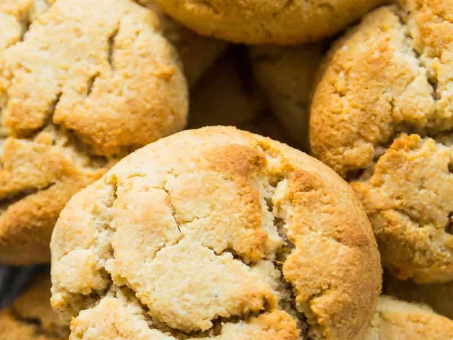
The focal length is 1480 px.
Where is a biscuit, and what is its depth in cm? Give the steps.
Location: (215, 279)
Edges: (52, 275), (380, 284)
Size in pixels = √((380 − 52)² + (284 − 275)²) = 328 px
True size ≈ 6.4 cm
Depth = focal length × true size / size in pixels = 1480 × 6.4 / 328 = 28.9 cm
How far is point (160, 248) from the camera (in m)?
0.286
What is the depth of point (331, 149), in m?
0.318
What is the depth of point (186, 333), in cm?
28.5
